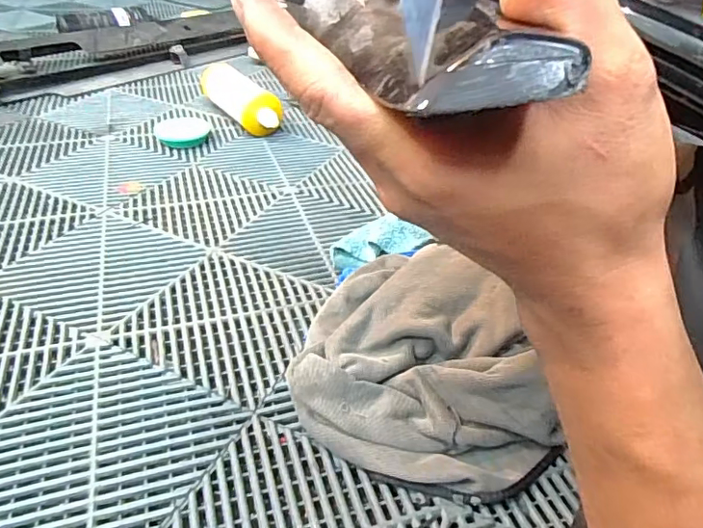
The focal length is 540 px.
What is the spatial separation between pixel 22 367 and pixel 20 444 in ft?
0.331

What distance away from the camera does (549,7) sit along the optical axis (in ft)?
0.493

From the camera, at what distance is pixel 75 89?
1141 mm

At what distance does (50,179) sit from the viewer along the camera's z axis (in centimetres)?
84.1

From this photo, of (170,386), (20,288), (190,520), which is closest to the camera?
(190,520)

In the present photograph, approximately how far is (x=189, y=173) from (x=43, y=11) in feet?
3.959

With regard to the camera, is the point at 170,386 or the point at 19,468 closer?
the point at 19,468

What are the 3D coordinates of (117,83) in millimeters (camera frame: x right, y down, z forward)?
(-525, -406, 1202)

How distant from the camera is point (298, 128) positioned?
1.062 meters

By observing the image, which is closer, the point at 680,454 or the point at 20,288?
the point at 680,454

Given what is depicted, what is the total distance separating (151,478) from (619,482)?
1.267ft

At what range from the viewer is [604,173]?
15.5 cm

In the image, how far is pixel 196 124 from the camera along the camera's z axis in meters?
1.014

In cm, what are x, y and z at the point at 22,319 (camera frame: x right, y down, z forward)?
(-36.4, 6.1, 59.3)

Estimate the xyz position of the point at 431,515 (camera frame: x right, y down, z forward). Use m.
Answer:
(0.065, 0.204, 0.433)

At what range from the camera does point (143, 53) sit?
52.28 inches

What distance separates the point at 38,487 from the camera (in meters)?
0.437

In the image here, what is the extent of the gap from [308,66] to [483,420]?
0.396 m

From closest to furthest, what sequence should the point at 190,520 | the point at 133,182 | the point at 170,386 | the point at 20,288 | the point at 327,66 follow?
the point at 327,66
the point at 190,520
the point at 170,386
the point at 20,288
the point at 133,182

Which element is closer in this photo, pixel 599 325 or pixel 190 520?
pixel 599 325

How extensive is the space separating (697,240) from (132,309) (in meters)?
0.578

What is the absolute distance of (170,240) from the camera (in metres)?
0.735

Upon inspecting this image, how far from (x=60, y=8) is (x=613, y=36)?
6.616 feet
